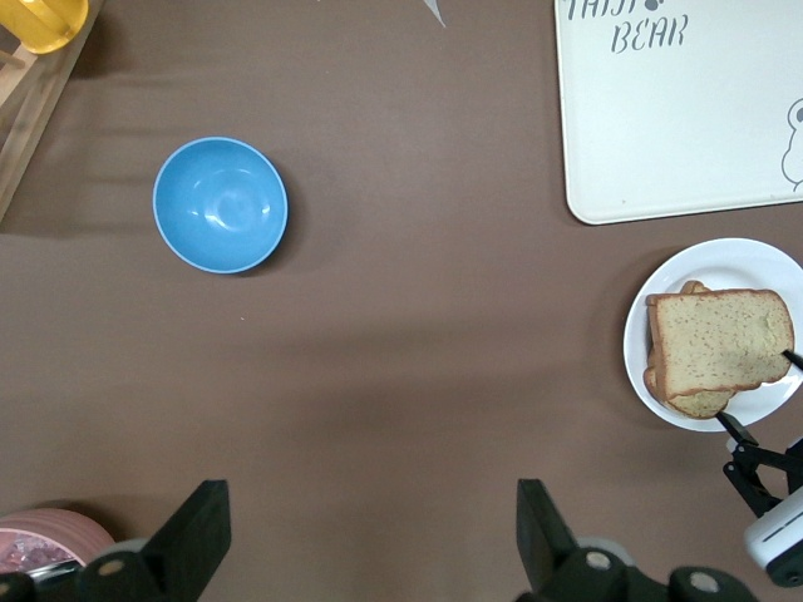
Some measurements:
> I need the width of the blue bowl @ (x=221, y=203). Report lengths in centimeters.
13.4 centimeters
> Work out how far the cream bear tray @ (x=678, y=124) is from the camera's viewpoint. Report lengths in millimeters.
530 millimeters
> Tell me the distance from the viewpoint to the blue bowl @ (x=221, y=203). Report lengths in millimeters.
528 millimeters
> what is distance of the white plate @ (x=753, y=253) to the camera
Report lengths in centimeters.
52.9 centimeters
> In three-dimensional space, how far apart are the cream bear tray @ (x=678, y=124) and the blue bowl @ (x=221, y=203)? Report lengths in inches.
20.0 inches
